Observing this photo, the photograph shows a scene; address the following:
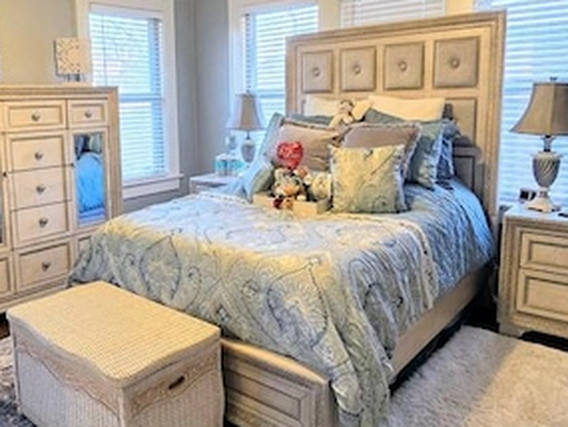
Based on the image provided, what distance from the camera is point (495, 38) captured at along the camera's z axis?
10.7 feet

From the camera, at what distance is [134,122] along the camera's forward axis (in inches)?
177

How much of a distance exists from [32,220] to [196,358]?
6.04 feet

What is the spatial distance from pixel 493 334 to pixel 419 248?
1.07m

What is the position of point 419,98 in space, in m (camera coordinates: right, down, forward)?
(0.84, -0.75, 3.51)

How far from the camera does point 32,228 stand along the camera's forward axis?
10.4 feet

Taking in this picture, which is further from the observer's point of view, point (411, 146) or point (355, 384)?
point (411, 146)

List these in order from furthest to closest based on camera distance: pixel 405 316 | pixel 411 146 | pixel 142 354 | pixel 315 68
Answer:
pixel 315 68 > pixel 411 146 > pixel 405 316 > pixel 142 354

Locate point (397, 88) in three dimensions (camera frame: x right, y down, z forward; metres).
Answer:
(0.72, -0.84, 3.62)

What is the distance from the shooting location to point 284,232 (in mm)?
2367

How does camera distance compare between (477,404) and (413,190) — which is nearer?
(477,404)

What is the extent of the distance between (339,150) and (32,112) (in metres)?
1.87

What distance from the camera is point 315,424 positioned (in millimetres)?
1922

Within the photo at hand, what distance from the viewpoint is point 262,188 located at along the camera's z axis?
3.10m

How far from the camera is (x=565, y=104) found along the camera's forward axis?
119 inches

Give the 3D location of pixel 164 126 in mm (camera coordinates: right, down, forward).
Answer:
(-1128, -809, 4710)

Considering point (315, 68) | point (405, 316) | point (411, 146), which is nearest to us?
point (405, 316)

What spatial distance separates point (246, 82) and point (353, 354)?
10.6 feet

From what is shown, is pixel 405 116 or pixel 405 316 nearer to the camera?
pixel 405 316

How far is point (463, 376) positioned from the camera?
2.75 meters

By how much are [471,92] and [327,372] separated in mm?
2211

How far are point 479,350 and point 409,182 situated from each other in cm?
95

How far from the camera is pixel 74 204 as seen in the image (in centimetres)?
340
